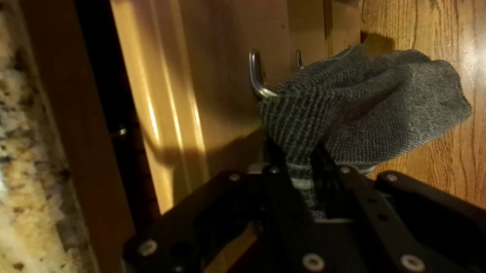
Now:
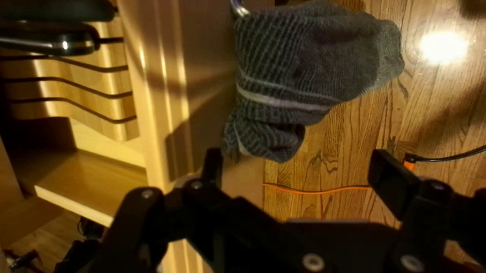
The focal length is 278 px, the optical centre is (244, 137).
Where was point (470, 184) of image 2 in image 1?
out of view
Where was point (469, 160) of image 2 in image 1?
out of view
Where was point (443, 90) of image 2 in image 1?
out of view
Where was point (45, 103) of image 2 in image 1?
hidden
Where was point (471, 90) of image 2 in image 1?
out of view
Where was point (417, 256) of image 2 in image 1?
on the gripper
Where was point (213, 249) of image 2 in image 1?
on the gripper
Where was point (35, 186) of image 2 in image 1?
out of view
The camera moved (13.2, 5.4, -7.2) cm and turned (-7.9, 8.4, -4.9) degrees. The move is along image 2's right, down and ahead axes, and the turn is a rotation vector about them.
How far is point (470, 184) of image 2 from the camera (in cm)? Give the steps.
Same point in image 1: out of view, so can't triangulate
Depth by eye ~ 86.8 cm
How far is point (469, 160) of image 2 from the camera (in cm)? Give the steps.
Same point in image 1: out of view, so can't triangulate
Depth by eye ~ 84.7 cm
